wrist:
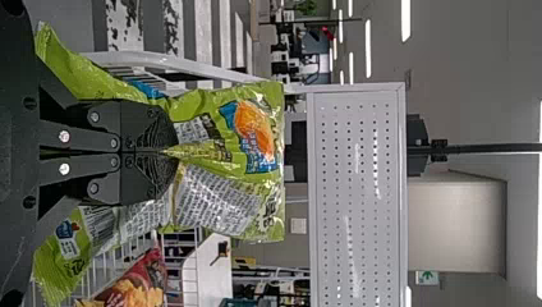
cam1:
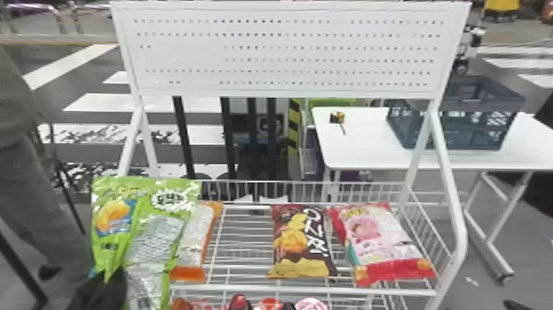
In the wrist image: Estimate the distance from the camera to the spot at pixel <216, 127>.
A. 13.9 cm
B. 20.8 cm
B. 20.8 cm
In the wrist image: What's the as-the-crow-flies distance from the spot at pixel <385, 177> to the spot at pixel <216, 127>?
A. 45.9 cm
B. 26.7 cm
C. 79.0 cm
A. 45.9 cm
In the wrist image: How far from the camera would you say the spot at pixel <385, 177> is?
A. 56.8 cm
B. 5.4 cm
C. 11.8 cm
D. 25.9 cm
A. 56.8 cm
